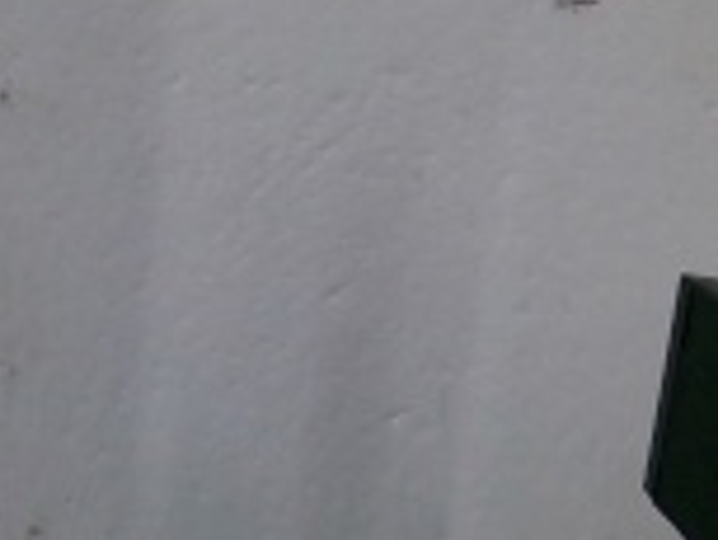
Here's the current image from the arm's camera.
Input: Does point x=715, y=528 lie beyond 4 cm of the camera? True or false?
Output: True.
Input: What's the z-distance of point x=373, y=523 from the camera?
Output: Around 18.8 cm.
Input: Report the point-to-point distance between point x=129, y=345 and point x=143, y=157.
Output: Around 3.4 cm.
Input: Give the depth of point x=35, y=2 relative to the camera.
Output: Around 17.8 cm.
